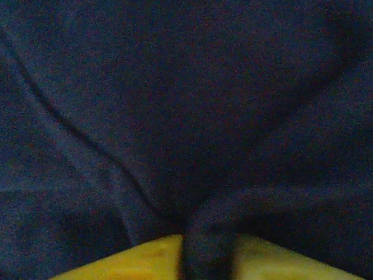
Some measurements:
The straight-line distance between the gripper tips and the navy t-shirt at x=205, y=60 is 5.4 centimeters.
